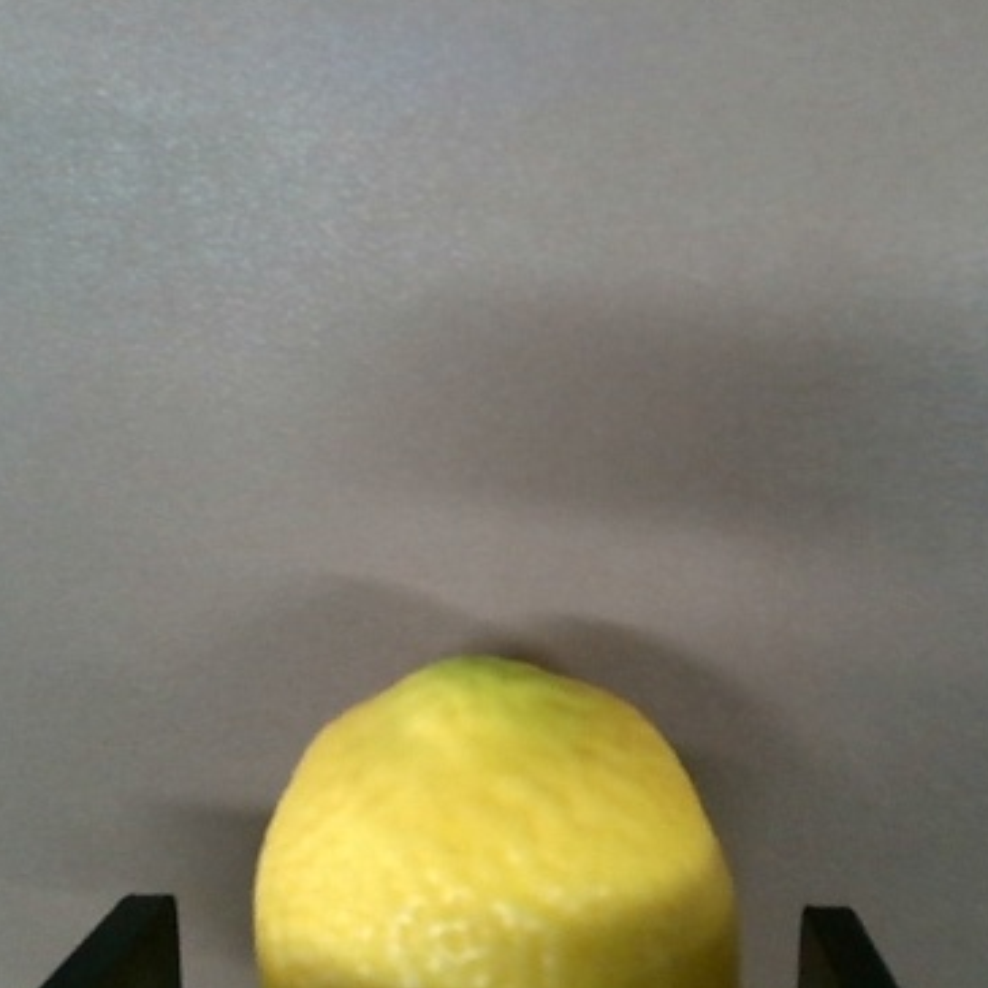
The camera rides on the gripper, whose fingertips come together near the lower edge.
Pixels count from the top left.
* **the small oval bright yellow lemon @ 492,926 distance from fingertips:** 5.8 cm
